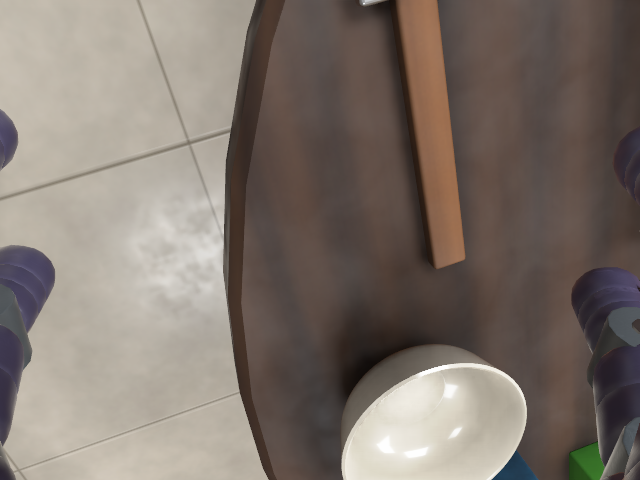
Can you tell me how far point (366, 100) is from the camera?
242mm

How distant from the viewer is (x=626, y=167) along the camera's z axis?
0.440ft

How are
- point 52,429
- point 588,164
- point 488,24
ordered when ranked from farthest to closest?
point 52,429 → point 588,164 → point 488,24

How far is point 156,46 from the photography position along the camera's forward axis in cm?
91.8

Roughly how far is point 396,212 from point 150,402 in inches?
43.73

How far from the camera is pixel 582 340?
0.343 metres

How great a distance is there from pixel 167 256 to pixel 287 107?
2.963 ft

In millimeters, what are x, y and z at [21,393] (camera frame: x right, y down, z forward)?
(-625, 321, 1135)

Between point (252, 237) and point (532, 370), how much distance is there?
0.676 feet

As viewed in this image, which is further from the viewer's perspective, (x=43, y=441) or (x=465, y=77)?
(x=43, y=441)

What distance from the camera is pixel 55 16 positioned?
86.3cm

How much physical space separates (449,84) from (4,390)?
0.689 feet

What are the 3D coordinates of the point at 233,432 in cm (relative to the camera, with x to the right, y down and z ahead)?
(-21.1, 47.0, 132.2)

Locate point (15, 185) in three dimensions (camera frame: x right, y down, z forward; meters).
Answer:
(-0.538, -0.096, 0.957)

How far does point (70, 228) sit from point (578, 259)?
0.933 meters

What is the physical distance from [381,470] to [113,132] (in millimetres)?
826

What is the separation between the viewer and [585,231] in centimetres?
30.5

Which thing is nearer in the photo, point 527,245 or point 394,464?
point 527,245

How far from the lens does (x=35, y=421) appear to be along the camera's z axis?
46.14 inches

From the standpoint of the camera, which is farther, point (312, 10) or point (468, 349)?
point (468, 349)

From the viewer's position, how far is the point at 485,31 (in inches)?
9.51

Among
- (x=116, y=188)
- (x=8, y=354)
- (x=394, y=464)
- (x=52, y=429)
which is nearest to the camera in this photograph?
(x=8, y=354)

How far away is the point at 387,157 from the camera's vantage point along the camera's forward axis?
0.256m
